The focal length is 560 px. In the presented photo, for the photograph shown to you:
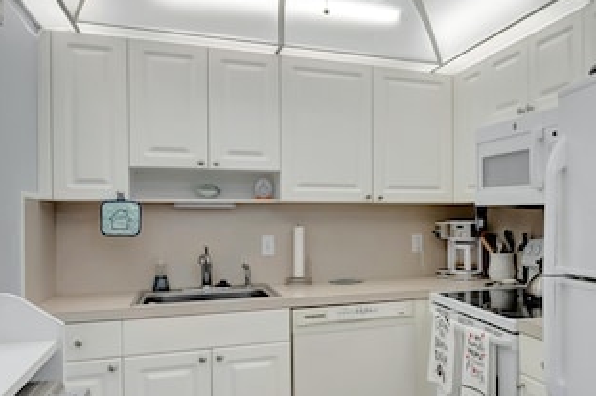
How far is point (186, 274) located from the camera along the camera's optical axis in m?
3.19

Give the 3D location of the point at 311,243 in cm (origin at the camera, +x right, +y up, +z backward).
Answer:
(10, -27, -332)

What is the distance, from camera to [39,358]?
1249mm

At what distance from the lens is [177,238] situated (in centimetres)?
320

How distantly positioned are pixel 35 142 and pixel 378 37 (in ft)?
5.44

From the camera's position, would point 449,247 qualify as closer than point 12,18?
No

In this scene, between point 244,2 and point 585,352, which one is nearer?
point 585,352

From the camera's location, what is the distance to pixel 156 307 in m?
2.62

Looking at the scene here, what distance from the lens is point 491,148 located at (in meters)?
2.45

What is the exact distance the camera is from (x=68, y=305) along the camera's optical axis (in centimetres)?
274

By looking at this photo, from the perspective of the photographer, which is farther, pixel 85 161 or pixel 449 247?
pixel 449 247

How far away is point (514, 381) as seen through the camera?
6.48 ft

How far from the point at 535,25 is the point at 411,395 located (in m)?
1.91

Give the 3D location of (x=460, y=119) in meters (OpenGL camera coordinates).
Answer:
(0.92, 0.44, -3.04)

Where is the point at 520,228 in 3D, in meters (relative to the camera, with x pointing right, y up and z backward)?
(1.26, -0.17, -2.97)

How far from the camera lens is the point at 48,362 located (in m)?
1.45

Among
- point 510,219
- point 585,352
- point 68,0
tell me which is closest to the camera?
point 585,352

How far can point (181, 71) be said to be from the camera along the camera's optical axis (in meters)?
2.90

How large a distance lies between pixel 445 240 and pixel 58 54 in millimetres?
2263

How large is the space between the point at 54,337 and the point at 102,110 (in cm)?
164

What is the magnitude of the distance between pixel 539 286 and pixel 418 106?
1238 mm

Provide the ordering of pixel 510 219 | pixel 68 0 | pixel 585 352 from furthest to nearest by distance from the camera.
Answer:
pixel 510 219
pixel 68 0
pixel 585 352

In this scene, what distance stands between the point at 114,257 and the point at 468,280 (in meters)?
1.91
